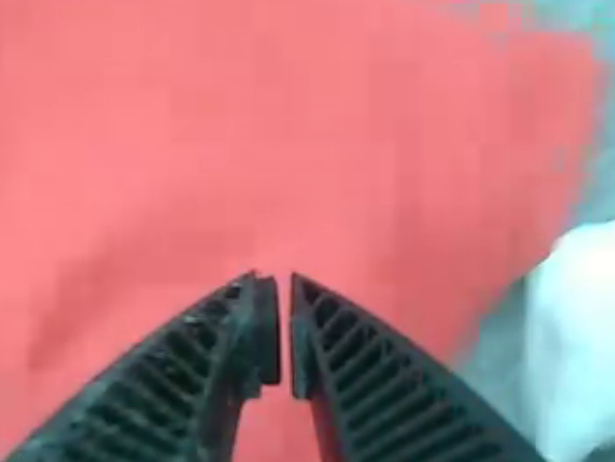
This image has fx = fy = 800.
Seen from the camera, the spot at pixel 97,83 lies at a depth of 190 millimetres.
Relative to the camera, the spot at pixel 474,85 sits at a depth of 206 millimetres.
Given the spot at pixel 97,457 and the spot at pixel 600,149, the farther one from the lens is the spot at pixel 600,149.
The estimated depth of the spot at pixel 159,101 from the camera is 193 millimetres.
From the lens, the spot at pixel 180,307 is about 203 millimetres away.
